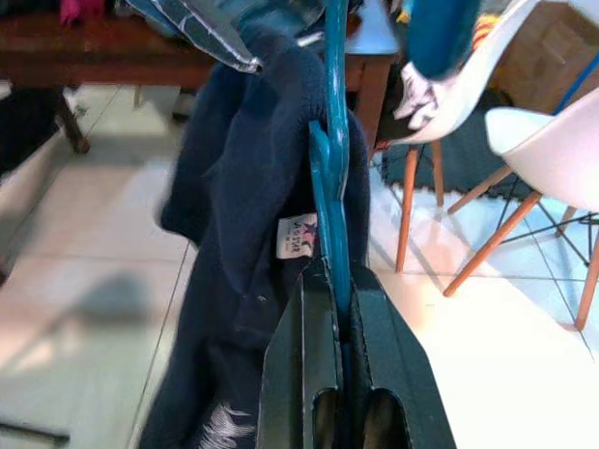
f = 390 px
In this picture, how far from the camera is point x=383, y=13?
About 73.9 cm.
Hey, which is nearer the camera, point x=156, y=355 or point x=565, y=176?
Looks like point x=565, y=176.
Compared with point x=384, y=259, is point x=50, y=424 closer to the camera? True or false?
True
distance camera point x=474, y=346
The camera is 99.2 cm from point x=474, y=346.
